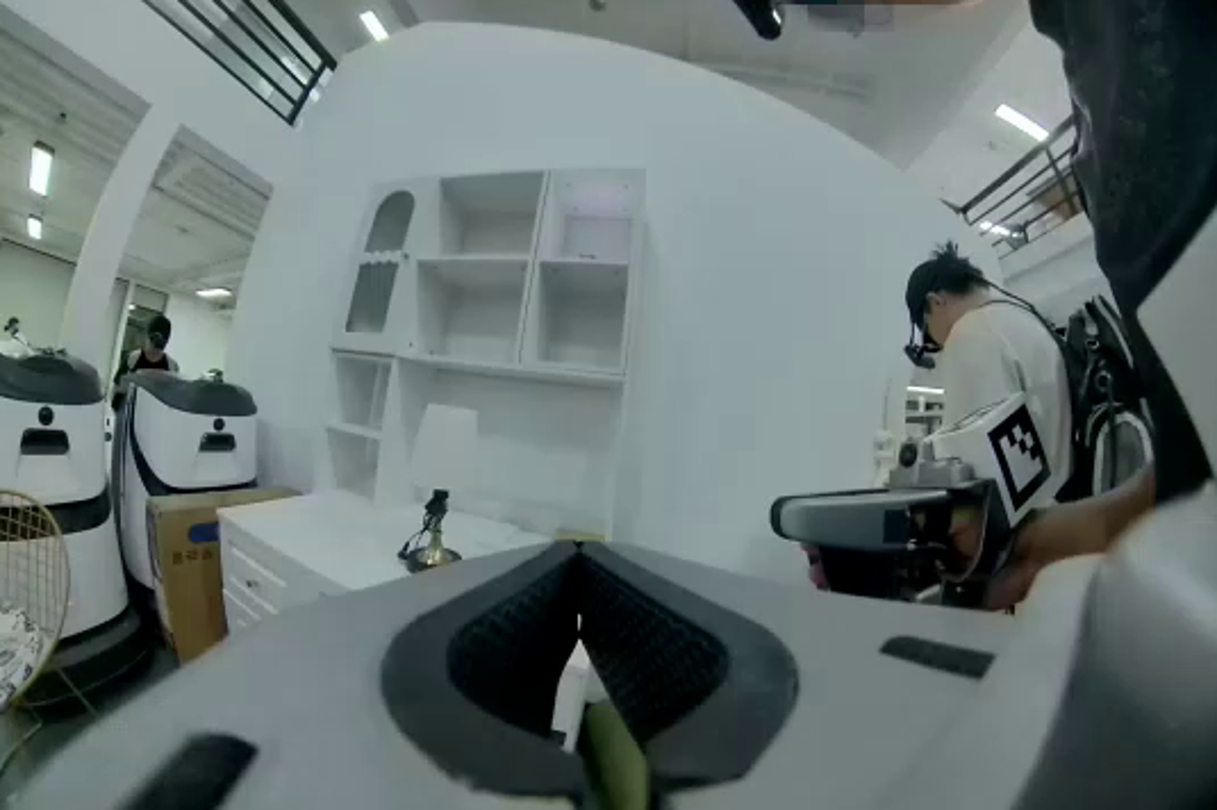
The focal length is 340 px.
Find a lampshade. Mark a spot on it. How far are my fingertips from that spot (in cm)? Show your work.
Where the fingertips would meet: pixel (598, 532), depth ≈ 11.0 cm
Lampshade: pixel (444, 456), depth ≈ 69.2 cm
Ahead = object depth − fingertip depth = 69.2 − 11.0 = 58.2 cm
Right of the fingertips ≈ -28.3 cm
Down from the fingertips ≈ 12.0 cm
Straight-line distance = √(ahead² + right² + down²) = √(58.2² + (-28.3)² + 12.0²) = 65.8 cm
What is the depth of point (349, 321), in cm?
103.9
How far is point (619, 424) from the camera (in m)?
0.86
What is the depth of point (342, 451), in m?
1.10
